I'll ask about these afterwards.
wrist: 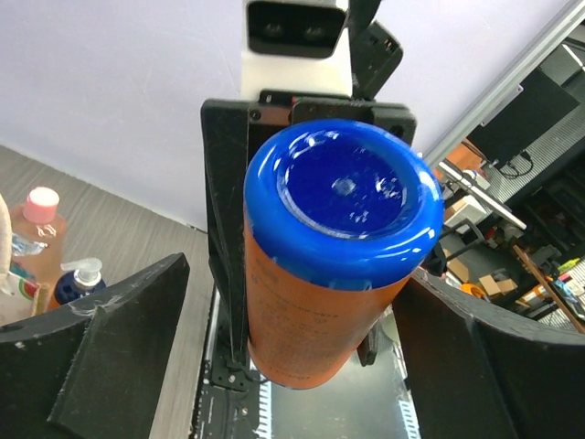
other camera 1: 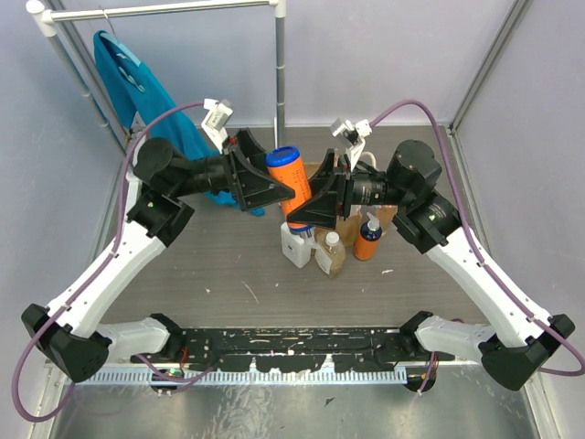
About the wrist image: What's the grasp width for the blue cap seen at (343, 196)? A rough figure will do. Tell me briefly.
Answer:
Around 5 cm, I'd say.
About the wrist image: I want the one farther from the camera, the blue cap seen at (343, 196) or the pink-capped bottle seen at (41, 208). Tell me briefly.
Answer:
The pink-capped bottle is further.
